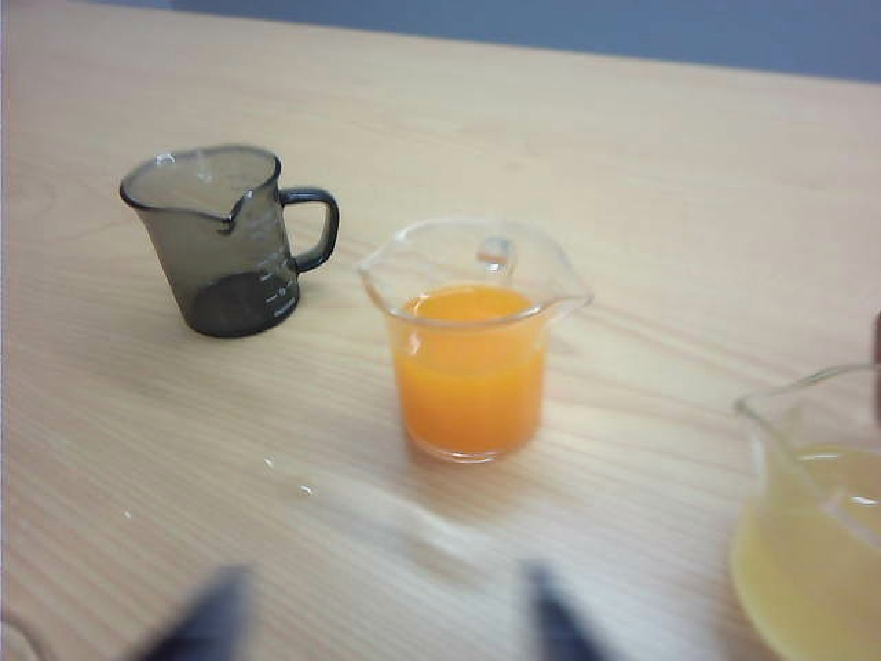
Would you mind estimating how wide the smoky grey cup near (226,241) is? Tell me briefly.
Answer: Somewhere near 6.9cm.
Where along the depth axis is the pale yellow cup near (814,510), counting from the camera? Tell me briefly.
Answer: 17.3cm.
